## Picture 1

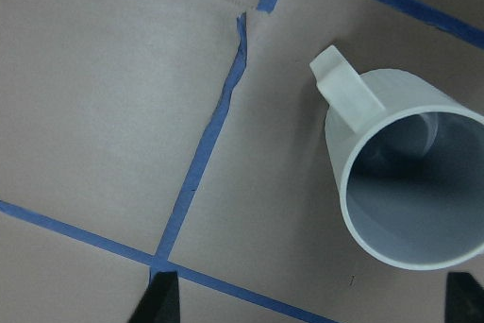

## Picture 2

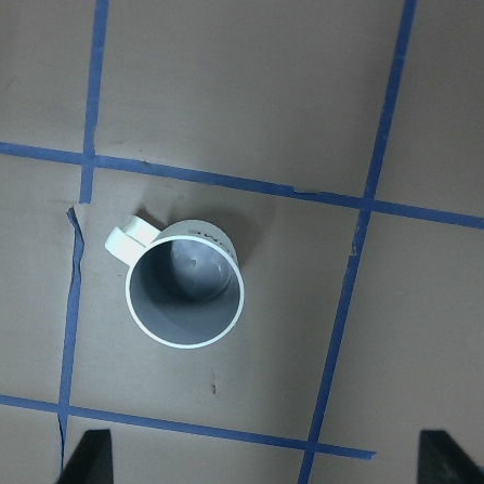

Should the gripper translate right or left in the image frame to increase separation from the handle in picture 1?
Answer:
left
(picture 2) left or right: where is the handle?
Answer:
left
